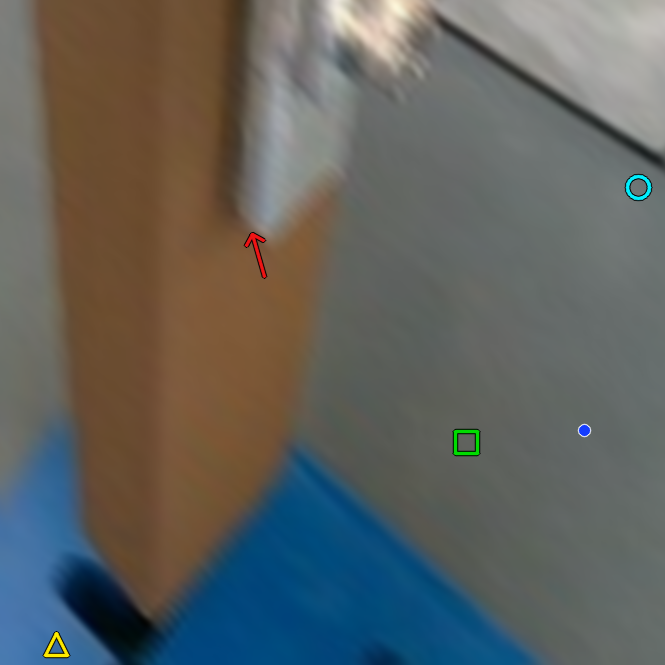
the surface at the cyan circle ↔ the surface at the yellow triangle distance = 11 in
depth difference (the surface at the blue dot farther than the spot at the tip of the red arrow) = 8 in
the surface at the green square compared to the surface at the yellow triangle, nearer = The surface at the yellow triangle
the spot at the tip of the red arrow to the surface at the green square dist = 8 in
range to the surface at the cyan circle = 17 in
